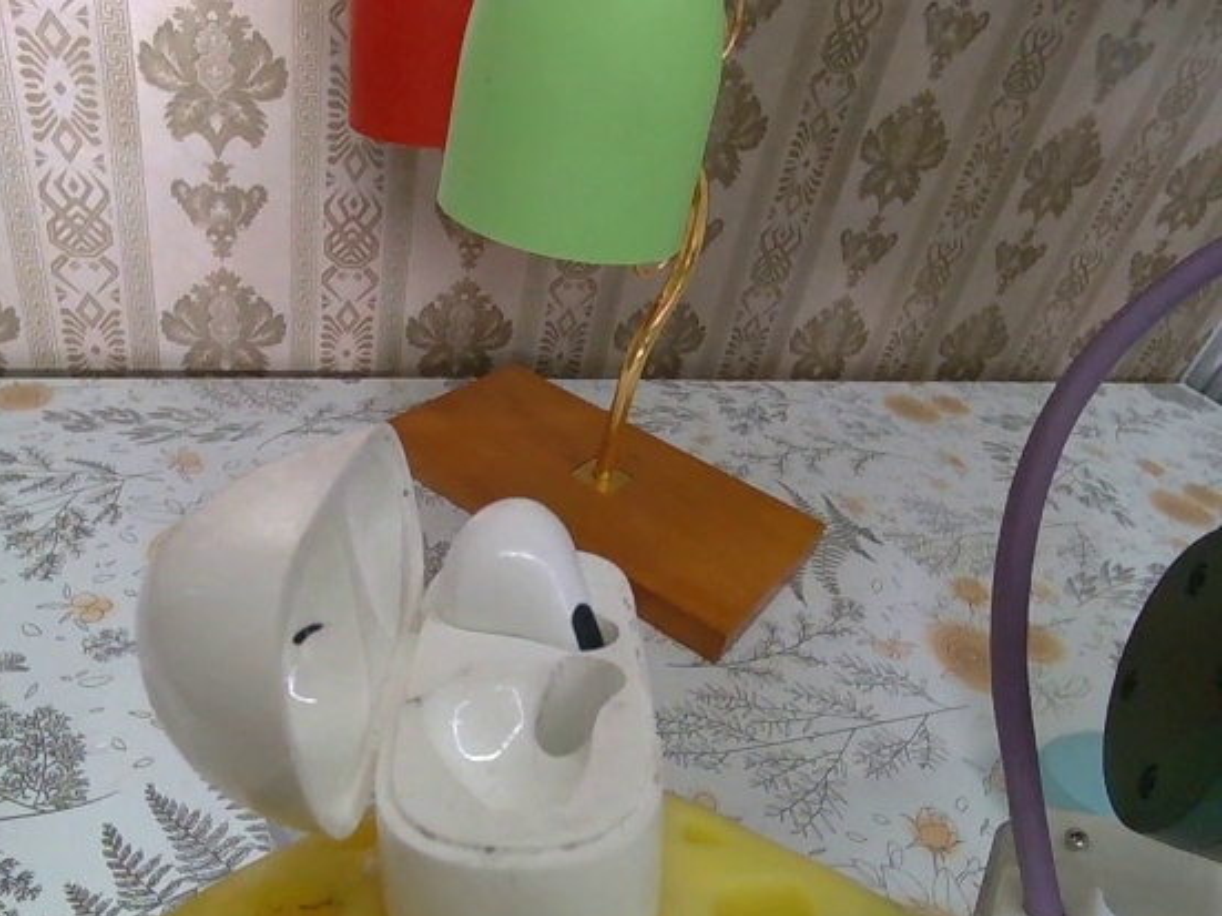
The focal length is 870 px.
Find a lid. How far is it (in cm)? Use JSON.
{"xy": [278, 604], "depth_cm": 5.8}
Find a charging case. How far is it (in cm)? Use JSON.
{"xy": [313, 686], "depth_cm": 6.2}
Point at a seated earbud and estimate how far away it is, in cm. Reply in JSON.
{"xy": [508, 577], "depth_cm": 7.6}
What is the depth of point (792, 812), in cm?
32.4
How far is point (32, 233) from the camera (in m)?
0.443
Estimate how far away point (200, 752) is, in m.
0.062
